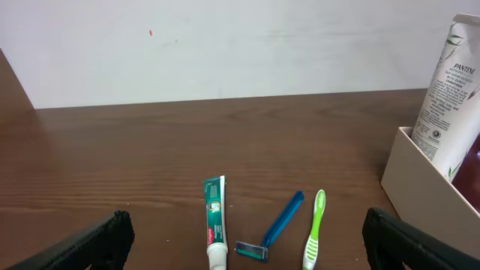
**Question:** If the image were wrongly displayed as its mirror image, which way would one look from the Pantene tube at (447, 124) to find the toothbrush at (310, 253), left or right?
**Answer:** Right.

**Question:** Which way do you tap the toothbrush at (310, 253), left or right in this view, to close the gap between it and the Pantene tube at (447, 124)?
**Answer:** Right.

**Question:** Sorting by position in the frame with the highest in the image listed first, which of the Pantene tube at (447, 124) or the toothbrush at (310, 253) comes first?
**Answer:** The Pantene tube.

